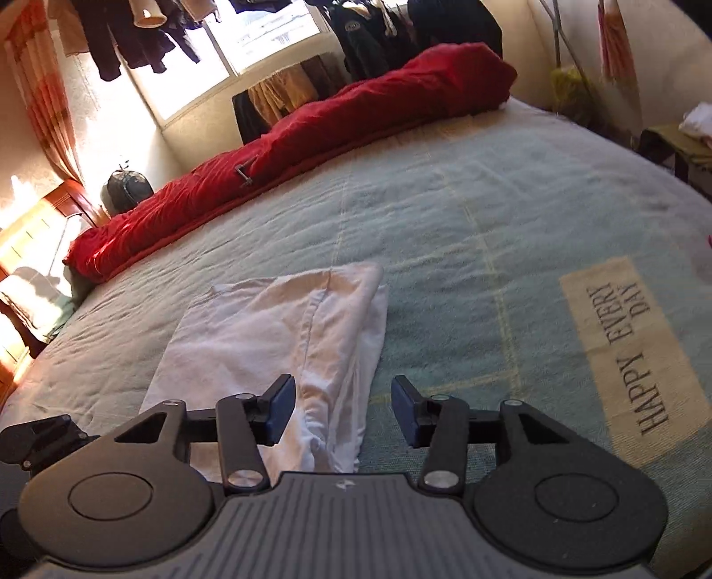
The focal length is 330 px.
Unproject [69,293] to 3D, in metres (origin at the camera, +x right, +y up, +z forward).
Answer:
(-1.195, 0.058, 1.077)

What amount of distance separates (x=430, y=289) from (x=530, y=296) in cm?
8.6

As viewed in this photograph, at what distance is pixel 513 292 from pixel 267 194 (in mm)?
686

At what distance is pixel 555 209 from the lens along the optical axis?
0.926 ft

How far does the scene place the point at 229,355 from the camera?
27.7cm

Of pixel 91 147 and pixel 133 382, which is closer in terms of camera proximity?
pixel 133 382

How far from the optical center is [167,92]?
2035 mm

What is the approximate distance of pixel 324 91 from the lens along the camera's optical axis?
1.585 meters

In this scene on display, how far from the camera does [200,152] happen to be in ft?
7.768

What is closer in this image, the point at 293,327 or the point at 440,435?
the point at 440,435

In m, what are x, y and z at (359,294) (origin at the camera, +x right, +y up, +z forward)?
(0.012, 0.009, 0.247)

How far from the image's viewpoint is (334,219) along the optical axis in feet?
1.524

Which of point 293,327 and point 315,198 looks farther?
point 315,198

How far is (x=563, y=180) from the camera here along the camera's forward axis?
1.037 feet

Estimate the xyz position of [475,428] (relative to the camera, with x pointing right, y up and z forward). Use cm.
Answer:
(4.0, -3.7, 9.0)

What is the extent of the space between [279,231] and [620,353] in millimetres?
495

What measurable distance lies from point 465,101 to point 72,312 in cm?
159.4

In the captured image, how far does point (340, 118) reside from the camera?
721mm

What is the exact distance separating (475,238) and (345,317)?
0.162 meters

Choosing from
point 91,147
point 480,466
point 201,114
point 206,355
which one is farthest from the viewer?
point 201,114

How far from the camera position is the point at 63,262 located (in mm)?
1080

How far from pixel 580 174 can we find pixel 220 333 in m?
0.457

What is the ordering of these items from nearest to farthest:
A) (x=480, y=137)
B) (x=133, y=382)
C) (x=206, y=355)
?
(x=206, y=355), (x=133, y=382), (x=480, y=137)
